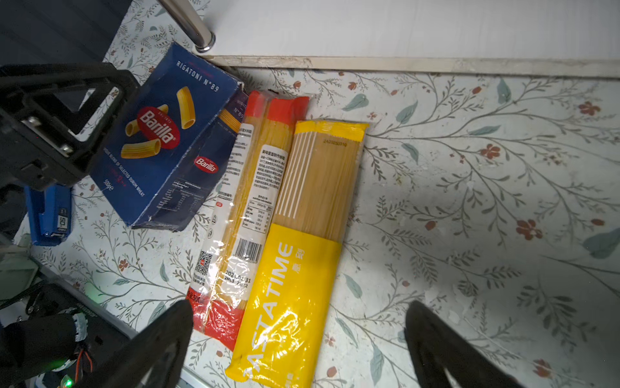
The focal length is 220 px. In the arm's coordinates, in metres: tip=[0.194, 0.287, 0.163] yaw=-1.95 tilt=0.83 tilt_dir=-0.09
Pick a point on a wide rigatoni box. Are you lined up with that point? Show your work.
Wide rigatoni box: pixel (160, 165)
Where the gripper would land if lowered vertically: (338, 284)
Error right in the image ~ -0.186 m
Error up in the image ~ 0.122 m
Image right, in the arm's axes = (cos(yaw), sin(yaw)) = (cos(-1.95), sin(-1.95)) = (-0.370, -0.929)
Image up, in the arm's axes = (-sin(yaw), cos(yaw)) = (0.929, -0.370)
Move = error right * image right + error up * image up = -0.186 * (-0.370, -0.929) + 0.122 * (0.929, -0.370) = (0.182, 0.128) m
Goal = tip + move = (0.194, 0.287) + (0.182, 0.128) = (0.376, 0.415) m
Distance to move = sqrt(0.182**2 + 0.128**2) = 0.223 m
Lined up (within 0.02 m)? 0.223 >= 0.02, so no
